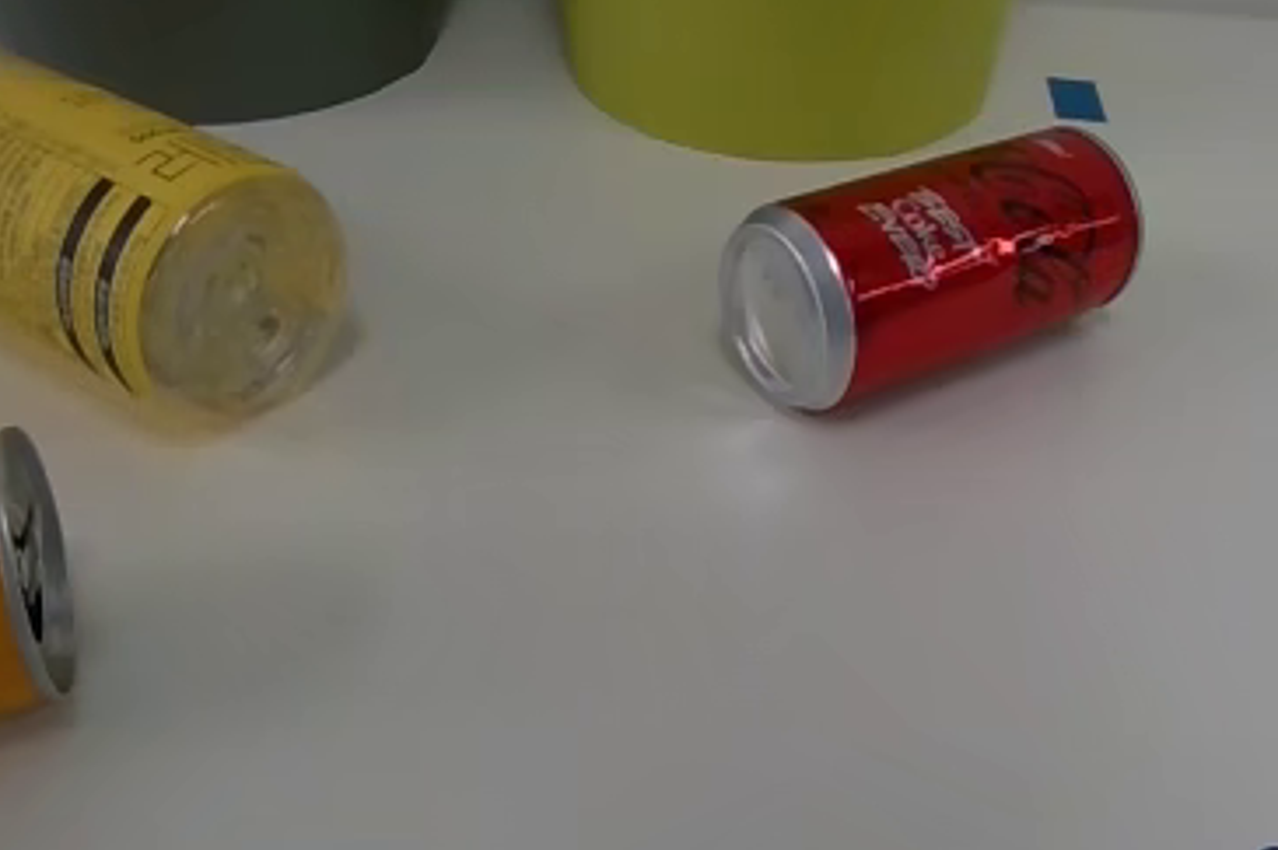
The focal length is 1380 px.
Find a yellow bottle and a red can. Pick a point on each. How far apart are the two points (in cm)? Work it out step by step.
Yellow bottle: at (141, 250), depth: about 29.3 cm
Red can: at (859, 288), depth: about 32.0 cm
Offset in the image plane: about 15.6 cm
Depth offset = 32.0 - 29.3 = 2.7 cm
Distance = sqrt(offset in the image plane^2 + depth offset^2) = sqrt(15.6^2 + 2.7^2) = 15.8 cm
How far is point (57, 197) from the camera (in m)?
0.30
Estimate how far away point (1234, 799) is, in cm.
26.5
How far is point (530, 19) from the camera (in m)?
0.54
